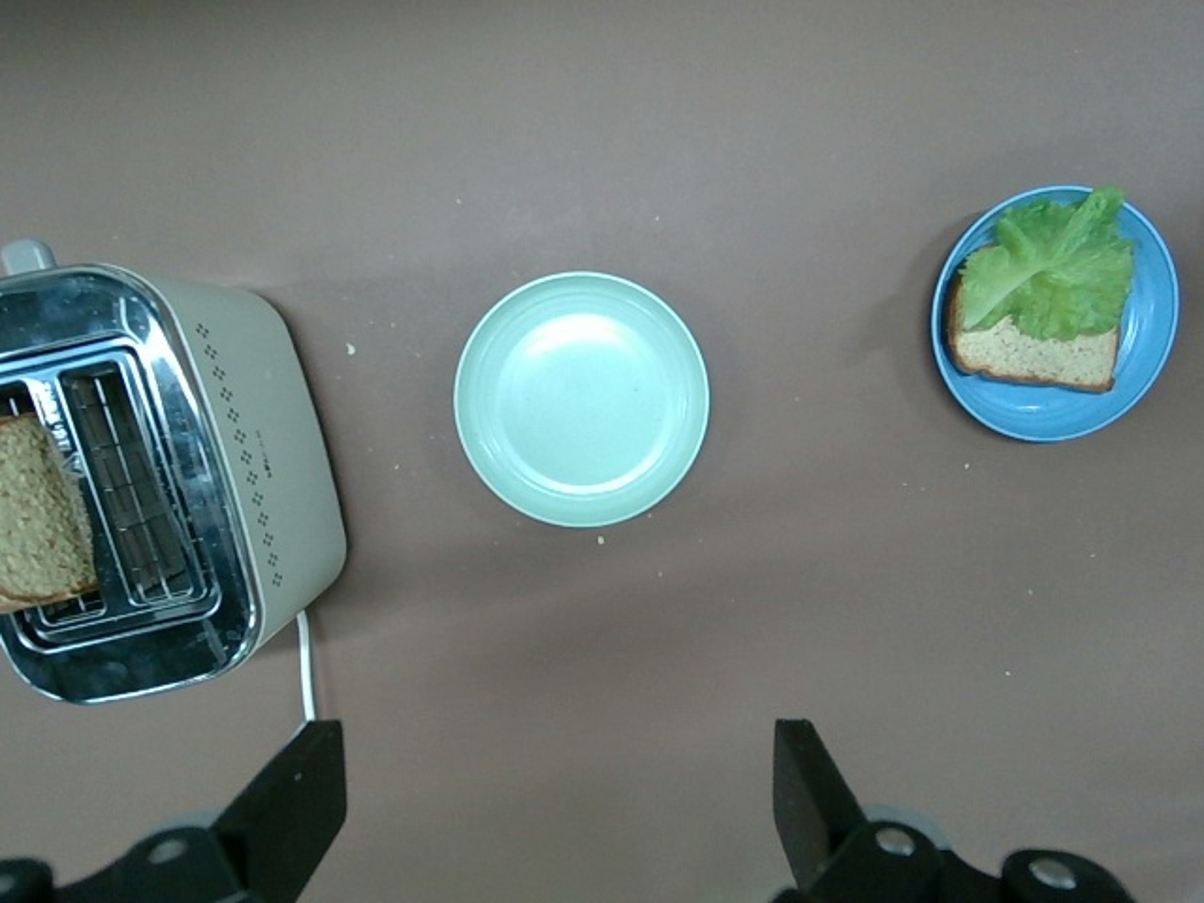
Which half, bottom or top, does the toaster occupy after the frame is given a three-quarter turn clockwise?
Bottom.
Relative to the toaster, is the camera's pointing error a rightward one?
Yes.
